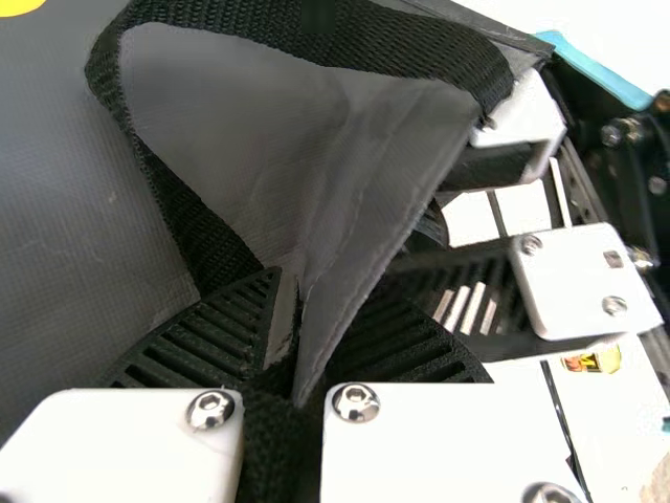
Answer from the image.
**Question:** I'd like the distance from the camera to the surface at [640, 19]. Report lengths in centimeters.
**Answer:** 59.9cm.

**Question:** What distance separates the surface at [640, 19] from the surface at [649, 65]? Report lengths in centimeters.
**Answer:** 6.9cm.

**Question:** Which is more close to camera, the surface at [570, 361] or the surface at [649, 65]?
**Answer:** The surface at [570, 361].

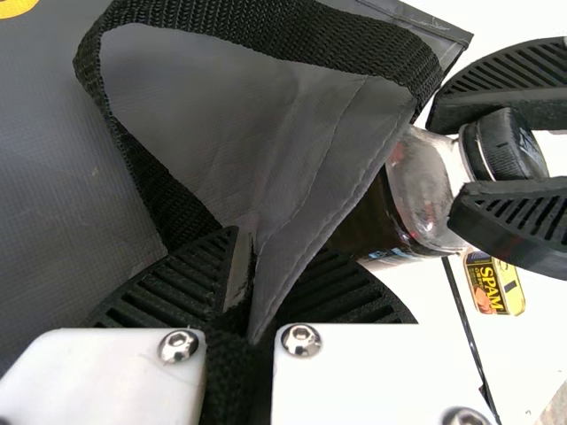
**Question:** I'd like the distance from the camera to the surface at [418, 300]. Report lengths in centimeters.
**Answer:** 44.9cm.

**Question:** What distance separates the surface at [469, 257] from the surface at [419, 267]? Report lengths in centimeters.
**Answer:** 11.7cm.

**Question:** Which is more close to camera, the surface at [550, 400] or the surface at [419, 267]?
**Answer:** The surface at [419, 267].

